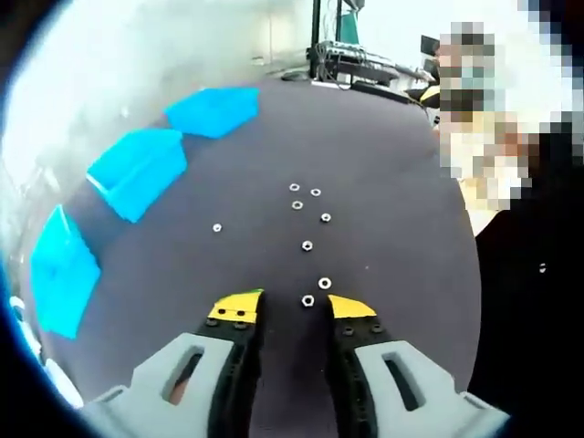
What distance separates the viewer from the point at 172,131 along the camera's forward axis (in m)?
0.19

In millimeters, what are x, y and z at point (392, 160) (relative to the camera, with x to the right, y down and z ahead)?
(139, -77, 255)

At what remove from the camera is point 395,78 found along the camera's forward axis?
1131mm

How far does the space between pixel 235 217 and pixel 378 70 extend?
1598 millimetres

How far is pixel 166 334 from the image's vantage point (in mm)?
104

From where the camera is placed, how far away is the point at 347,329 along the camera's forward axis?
0.07 meters

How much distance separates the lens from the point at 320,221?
18.1 centimetres

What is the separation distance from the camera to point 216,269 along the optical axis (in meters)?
0.15

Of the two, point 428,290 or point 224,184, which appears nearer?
point 428,290

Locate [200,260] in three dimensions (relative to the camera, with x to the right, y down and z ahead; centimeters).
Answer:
(-8.5, 4.2, 15.1)

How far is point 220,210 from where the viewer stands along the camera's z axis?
0.19 metres

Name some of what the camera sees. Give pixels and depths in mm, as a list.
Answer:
- dark desk [383,164]: 246 mm

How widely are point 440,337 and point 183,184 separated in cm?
31.4

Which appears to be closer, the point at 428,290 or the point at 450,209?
the point at 428,290

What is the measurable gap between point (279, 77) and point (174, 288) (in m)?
0.77

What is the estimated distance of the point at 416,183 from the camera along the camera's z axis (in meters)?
0.22

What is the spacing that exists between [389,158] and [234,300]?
0.27 meters

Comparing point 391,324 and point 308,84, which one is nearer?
point 391,324
